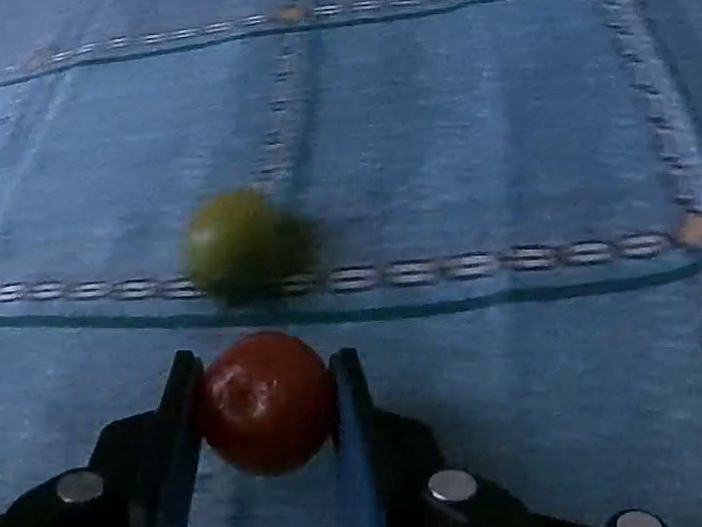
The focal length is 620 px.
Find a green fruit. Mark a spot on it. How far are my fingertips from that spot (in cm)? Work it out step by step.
Where the fingertips would meet: at (271, 380), depth ≈ 12.9 cm
Green fruit: at (231, 239), depth ≈ 16.0 cm
Ahead = object depth - fingertip depth = 16.0 - 12.9 = 3.1 cm
Right of the fingertips ≈ -1.0 cm
Down from the fingertips ≈ -2.9 cm
Straight-line distance = sqrt(ahead^2 + right^2 + down^2) = sqrt(3.1^2 + (-1.0)^2 + (-2.9)^2) = 4.4 cm
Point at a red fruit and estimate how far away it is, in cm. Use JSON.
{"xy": [267, 405], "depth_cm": 10.7}
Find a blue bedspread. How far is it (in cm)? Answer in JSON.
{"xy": [523, 112], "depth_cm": 18.4}
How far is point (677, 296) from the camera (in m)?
0.130
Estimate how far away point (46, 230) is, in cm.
20.7
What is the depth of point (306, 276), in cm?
17.0
